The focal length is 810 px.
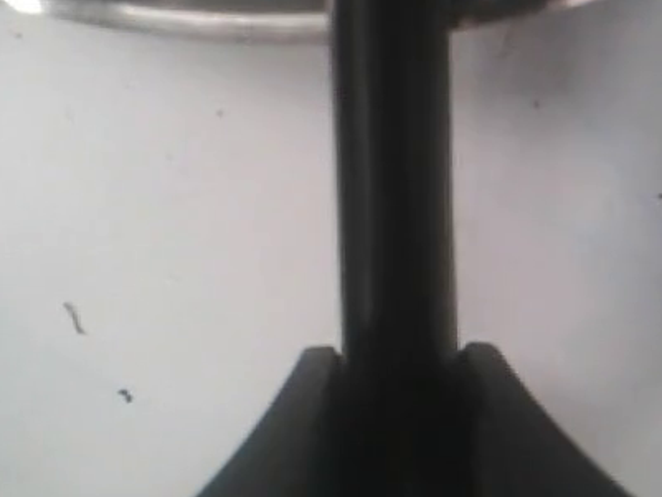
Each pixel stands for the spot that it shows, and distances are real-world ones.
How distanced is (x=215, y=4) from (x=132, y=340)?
0.237 feet

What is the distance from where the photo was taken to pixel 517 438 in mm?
88

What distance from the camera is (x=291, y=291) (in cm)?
15.0

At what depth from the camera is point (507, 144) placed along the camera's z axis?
0.13m

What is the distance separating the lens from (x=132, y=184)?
0.15 m

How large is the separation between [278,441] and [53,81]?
8.1 cm

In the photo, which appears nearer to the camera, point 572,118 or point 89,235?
point 572,118

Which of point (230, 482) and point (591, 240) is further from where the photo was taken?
point (591, 240)

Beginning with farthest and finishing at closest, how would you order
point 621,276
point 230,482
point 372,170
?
point 621,276 > point 372,170 > point 230,482

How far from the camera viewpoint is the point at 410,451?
95mm

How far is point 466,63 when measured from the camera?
0.399 feet

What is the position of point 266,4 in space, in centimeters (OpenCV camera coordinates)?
(-1.0, -3.7, 12.3)

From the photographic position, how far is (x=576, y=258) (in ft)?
0.43

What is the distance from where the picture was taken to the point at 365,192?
106 millimetres

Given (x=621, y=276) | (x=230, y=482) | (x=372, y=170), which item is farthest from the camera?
(x=621, y=276)

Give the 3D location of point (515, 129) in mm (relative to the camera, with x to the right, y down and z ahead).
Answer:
(29, -18, 124)

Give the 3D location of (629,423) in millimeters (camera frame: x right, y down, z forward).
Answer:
(54, 32, 146)

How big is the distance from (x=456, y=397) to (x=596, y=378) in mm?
52

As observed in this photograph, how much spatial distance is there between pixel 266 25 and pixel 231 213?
3.6cm

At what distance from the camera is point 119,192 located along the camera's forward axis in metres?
0.15

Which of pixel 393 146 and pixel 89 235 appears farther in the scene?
pixel 89 235

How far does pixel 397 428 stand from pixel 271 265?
5.7 cm

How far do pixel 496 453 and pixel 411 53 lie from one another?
0.166 feet
